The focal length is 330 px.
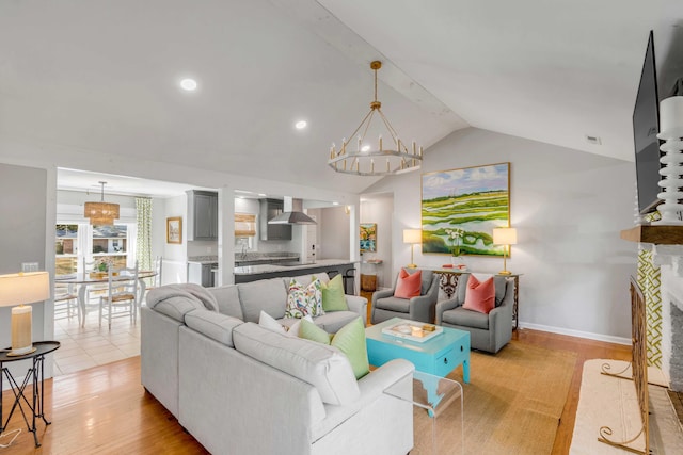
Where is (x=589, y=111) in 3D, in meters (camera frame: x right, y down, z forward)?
(2.05, -0.96, 2.75)

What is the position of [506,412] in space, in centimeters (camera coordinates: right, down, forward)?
(130, 147, 264)

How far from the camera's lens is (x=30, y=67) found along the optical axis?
2.63 meters

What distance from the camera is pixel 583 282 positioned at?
4.60 metres

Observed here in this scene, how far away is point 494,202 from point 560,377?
9.14 ft

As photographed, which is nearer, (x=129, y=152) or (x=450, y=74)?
(x=450, y=74)

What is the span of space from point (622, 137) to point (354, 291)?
192 inches

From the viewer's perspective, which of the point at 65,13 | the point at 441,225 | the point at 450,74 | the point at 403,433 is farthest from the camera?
the point at 441,225

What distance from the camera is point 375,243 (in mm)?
8297

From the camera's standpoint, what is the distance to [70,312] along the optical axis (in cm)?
567

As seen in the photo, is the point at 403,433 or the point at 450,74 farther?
the point at 450,74

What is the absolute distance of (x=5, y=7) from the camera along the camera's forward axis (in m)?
2.21

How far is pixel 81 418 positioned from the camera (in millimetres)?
2572

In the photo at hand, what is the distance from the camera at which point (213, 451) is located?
6.53ft

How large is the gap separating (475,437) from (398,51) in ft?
10.2

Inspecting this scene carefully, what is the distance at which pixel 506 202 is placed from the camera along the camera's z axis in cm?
521

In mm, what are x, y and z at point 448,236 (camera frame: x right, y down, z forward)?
(1856, 148, 5773)

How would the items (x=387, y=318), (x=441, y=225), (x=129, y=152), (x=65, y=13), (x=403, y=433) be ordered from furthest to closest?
(x=441, y=225) → (x=387, y=318) → (x=129, y=152) → (x=65, y=13) → (x=403, y=433)

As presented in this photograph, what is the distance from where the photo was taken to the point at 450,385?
6.87ft

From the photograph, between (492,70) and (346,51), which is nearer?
(492,70)

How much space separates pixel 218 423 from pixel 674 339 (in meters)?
3.27

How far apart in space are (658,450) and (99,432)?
3.57m

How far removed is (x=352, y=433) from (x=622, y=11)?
7.20 feet
